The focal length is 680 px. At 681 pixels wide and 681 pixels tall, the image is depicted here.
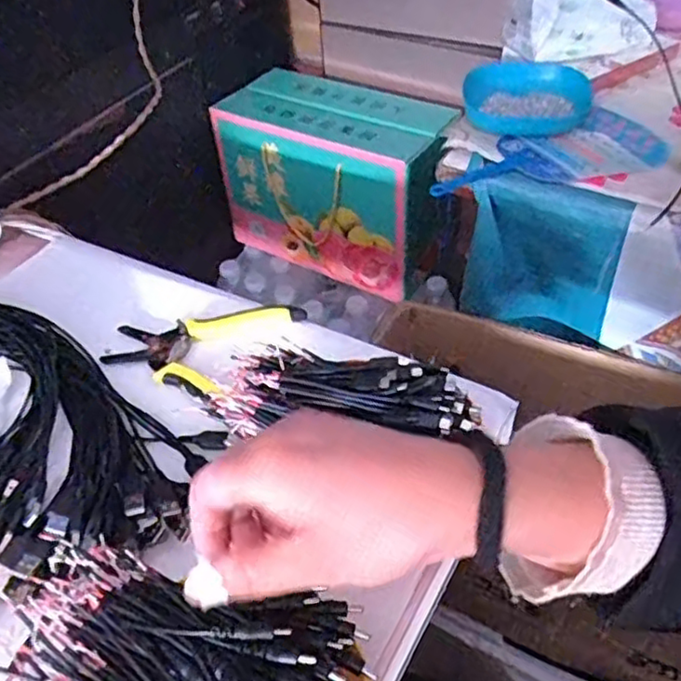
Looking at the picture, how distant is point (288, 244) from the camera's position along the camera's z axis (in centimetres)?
106.0

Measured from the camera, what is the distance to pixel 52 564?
402 mm

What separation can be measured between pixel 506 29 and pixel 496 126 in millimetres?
191

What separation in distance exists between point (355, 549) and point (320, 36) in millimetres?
913

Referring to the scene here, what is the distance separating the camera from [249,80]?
1.007 m

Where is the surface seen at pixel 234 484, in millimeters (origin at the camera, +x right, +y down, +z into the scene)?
(-44, 59, 280)

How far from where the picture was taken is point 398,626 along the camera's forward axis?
357 millimetres

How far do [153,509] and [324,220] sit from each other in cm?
62.9

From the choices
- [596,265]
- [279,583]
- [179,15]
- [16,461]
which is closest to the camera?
[279,583]

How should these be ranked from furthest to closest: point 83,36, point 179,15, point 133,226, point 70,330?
point 133,226 → point 179,15 → point 83,36 → point 70,330

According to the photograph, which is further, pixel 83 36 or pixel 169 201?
pixel 169 201

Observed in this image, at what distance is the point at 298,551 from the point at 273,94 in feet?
2.781

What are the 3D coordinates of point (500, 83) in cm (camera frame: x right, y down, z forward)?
(18.5, -29.6, 78.1)

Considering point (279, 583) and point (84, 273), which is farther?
point (84, 273)

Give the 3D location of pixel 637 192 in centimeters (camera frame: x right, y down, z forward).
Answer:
(28.7, -14.3, 65.6)

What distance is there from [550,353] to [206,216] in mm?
574

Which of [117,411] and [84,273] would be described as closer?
[117,411]

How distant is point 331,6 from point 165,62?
256 millimetres

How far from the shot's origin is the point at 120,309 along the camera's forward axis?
2.016 ft

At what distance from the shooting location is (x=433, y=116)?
3.004 ft

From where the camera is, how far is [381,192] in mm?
895

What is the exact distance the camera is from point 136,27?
2.615ft

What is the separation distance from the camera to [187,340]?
1.882ft
